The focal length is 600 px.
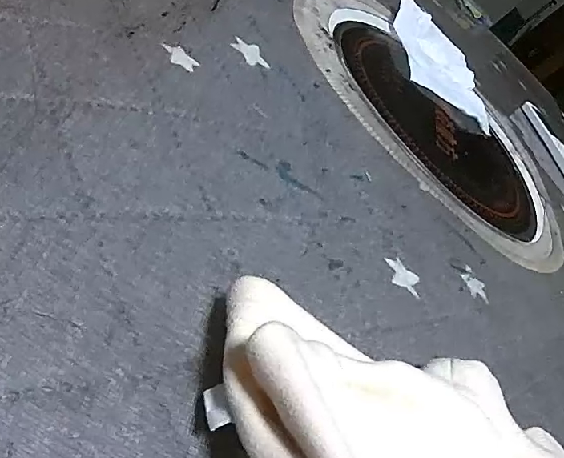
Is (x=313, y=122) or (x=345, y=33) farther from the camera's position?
(x=345, y=33)

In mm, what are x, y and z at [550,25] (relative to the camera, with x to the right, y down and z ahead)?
(1951, -1651, 4036)

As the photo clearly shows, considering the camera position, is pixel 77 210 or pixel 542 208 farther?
pixel 542 208

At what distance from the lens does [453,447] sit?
0.184 meters

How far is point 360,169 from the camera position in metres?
0.320

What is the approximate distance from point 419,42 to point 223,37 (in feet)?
0.990

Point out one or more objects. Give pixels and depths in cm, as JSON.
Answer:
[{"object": "cream garment", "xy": [415, 439], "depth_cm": 17.7}, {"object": "small white label", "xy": [215, 408], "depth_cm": 16.1}]

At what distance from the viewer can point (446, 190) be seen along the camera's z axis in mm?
390

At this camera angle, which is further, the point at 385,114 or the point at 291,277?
the point at 385,114

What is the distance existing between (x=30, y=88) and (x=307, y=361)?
14.5 centimetres

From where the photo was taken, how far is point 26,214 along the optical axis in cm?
17.1

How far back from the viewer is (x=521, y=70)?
3.103ft

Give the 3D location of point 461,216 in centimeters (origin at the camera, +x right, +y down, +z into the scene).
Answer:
(11.5, -1.1, 37.5)

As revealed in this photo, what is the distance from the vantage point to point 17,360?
0.462 feet

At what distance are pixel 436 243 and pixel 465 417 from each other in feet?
0.472

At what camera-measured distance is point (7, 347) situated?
141mm

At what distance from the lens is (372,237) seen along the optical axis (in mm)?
283

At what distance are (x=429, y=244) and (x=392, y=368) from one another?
141 millimetres
